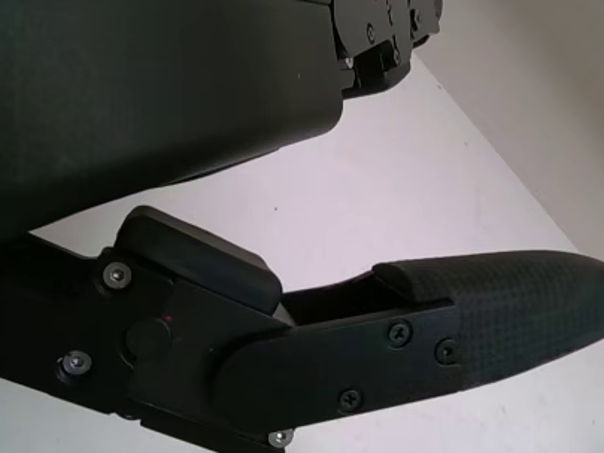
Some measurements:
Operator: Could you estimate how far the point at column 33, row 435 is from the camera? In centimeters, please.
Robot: 13 cm
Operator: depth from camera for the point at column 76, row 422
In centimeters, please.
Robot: 14 cm
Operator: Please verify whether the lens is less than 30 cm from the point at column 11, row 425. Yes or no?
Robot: yes
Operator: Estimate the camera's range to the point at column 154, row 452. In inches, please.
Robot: 6 in
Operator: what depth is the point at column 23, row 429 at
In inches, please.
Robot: 5 in
